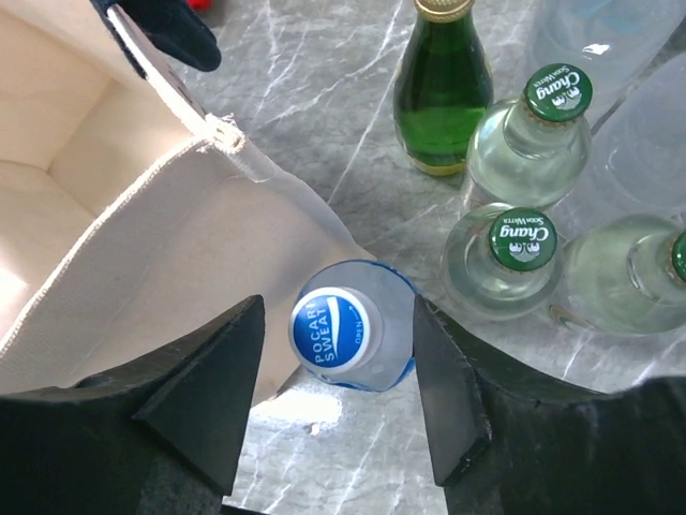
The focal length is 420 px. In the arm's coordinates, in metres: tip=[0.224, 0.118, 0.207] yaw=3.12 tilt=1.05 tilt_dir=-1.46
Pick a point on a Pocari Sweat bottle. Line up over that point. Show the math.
Pocari Sweat bottle: at (333, 332)
Where the gripper would land: (336, 307)
Error right in the image: about 0.001 m
Error up in the image: about -0.008 m
Image right, in the arm's axes = (cos(yaw), sin(yaw)) = (cos(3.12), sin(3.12)) = (-1.000, 0.022)
Image up, in the arm's axes = (-sin(yaw), cos(yaw)) = (-0.022, -1.000)
Move = error right * image right + error up * image up = 0.001 * (-1.000, 0.022) + (-0.008) * (-0.022, -1.000) = (-0.001, 0.008) m
New position = tip + move = (0.224, 0.118) + (-0.001, 0.008) = (0.223, 0.126) m
Length of the move = sqrt((-0.001)^2 + 0.008^2) = 0.008 m
Already lined up (within 0.02 m)? 0.008 < 0.02, so yes
